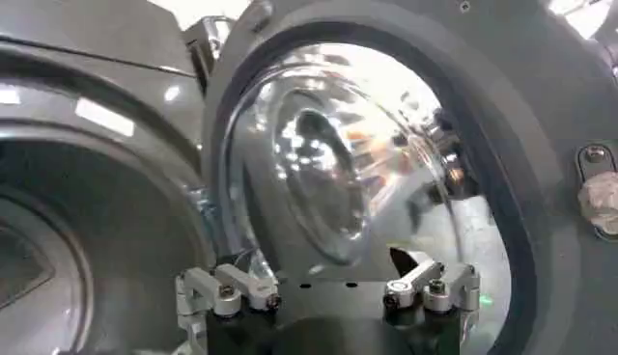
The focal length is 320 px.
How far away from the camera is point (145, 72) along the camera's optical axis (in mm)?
526

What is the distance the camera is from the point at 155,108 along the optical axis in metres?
0.514

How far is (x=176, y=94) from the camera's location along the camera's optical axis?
1.883 feet

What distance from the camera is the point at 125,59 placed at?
49.6 cm

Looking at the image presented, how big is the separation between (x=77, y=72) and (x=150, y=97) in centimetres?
10.9

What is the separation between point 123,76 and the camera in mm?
483

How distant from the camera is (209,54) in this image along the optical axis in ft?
2.245

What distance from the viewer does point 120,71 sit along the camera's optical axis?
482mm

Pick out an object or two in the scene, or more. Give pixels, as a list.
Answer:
- door (338,164)

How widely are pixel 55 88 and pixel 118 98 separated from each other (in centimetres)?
7.4

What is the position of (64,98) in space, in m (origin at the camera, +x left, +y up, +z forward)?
(0.310, 0.101, 0.403)

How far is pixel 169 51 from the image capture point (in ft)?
1.947

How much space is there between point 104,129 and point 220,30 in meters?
0.386

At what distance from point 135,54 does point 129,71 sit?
4.1 cm

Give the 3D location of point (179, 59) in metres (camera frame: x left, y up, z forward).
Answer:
(0.244, 0.227, 0.607)
